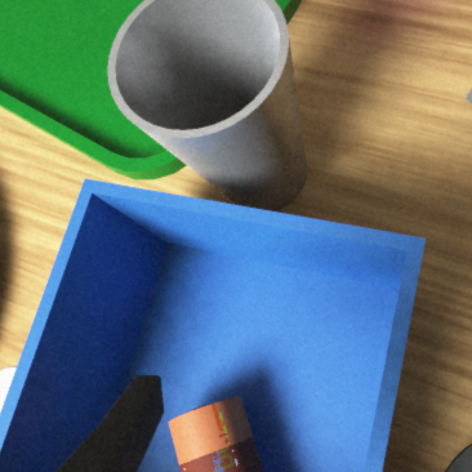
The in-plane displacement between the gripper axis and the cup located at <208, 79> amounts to 5.3 cm left and 9.6 cm up.
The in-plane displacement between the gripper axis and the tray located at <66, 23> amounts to 16.2 cm left and 13.3 cm up.
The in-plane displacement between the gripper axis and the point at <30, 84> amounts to 18.1 cm left and 9.6 cm up.
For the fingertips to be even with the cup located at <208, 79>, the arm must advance 10.3 cm.
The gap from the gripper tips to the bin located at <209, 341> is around 11.0 cm.
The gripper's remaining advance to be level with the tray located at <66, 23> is 21.3 cm.
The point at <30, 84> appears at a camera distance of 31.1 cm.
